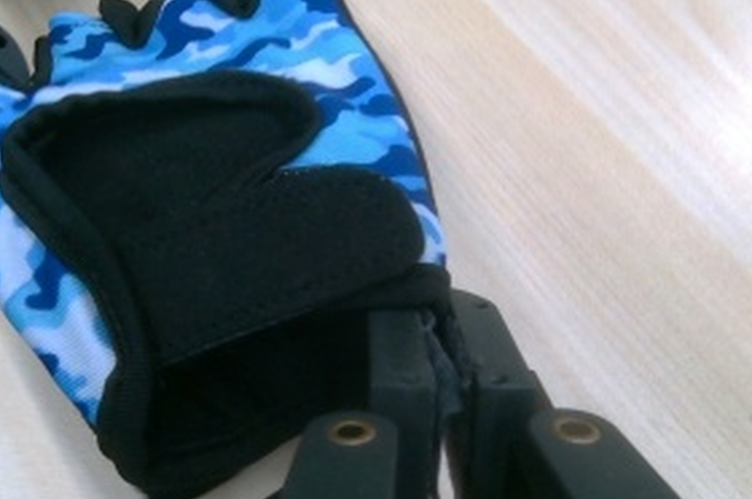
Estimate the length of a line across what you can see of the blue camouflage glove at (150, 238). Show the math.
Actual size ≈ 7.3 cm
Opposite edges: (9, 315), (401, 103)
Size in the image = √((401 - 9)² + (315 - 103)²) = 446 px
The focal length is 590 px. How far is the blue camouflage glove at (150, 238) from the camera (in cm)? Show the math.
Depth = focal length · actual size / size in the image = 590 · 7.3 / 446 = 9.7 cm
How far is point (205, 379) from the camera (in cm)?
9.3
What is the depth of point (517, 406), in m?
0.07
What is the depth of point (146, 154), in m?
0.10
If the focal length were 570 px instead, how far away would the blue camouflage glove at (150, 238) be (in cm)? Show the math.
Depth = focal length · actual size / size in the image = 570 · 7.3 / 446 = 9.3 cm
